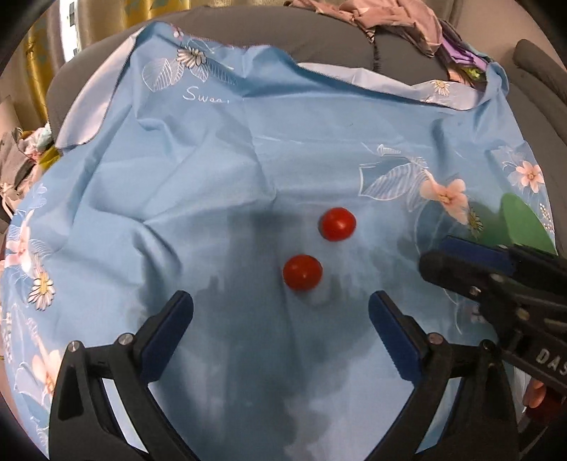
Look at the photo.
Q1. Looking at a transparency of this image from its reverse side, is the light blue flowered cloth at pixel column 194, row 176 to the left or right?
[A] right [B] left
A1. [A]

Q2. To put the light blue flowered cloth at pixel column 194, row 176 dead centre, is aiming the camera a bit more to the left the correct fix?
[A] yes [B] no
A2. [A]

